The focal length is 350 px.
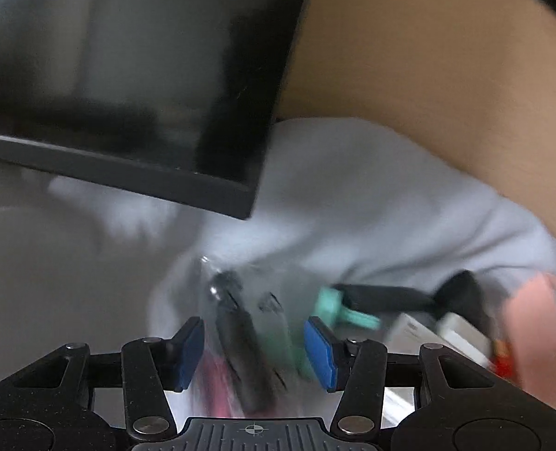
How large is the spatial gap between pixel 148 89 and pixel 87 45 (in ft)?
0.136

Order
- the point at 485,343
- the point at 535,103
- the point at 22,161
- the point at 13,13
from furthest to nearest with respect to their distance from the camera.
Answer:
the point at 535,103
the point at 485,343
the point at 22,161
the point at 13,13

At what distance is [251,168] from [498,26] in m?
0.272

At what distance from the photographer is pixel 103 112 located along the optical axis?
150 mm

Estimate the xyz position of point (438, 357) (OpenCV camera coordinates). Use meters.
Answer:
(0.044, 0.035, 0.081)

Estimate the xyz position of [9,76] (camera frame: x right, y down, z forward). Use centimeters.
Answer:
(-14.5, -8.5, 13.6)

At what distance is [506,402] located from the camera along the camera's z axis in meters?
0.059

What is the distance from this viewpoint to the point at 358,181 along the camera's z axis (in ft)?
0.798

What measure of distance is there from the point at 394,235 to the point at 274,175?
0.343 ft

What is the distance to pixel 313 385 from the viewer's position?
0.627 ft

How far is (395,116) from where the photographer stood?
290 mm

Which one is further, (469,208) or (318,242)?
(469,208)

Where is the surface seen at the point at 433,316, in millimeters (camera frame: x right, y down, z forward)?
(125, 71, 252)

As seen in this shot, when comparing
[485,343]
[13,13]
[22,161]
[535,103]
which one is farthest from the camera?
[535,103]

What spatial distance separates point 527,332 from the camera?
0.809 feet

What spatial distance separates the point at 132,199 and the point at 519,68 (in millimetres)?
357

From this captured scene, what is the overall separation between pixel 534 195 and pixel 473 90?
0.159m

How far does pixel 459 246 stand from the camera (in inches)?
11.12

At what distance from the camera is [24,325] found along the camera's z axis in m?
0.131

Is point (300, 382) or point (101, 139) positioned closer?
point (101, 139)

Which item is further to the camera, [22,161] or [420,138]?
[420,138]

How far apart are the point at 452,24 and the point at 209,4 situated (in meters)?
0.225

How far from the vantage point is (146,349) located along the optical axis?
0.281ft
